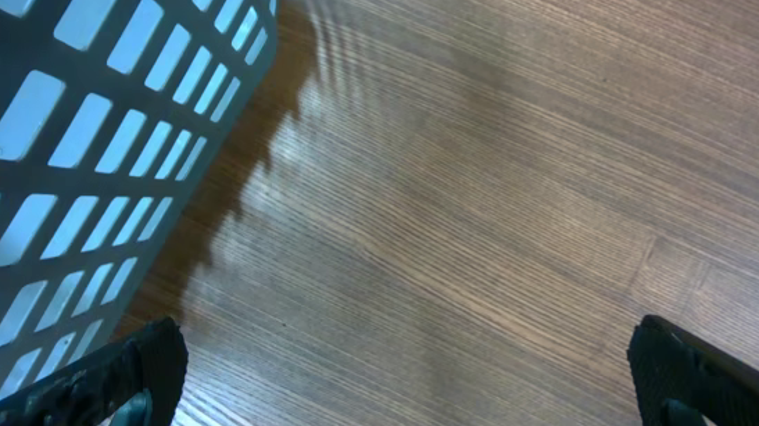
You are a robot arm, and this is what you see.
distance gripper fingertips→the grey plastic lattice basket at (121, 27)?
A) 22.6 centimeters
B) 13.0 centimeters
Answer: B
